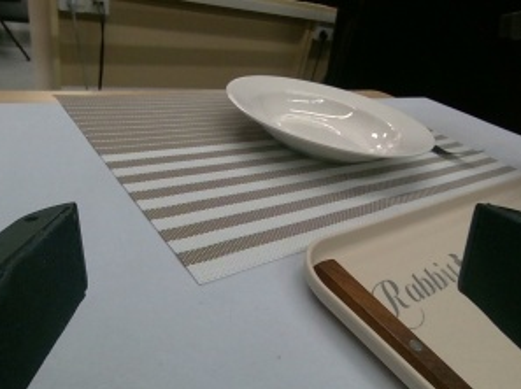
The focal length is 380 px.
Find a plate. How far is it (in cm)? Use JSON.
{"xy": [339, 127], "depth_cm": 44.3}
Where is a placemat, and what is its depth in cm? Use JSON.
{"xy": [237, 198], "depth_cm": 27.8}
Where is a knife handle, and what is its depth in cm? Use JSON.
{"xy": [339, 281], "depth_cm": 19.7}
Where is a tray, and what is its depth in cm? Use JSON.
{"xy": [397, 253], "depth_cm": 25.0}
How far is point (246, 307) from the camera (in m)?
0.191
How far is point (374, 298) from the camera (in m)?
0.191
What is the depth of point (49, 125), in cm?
32.6
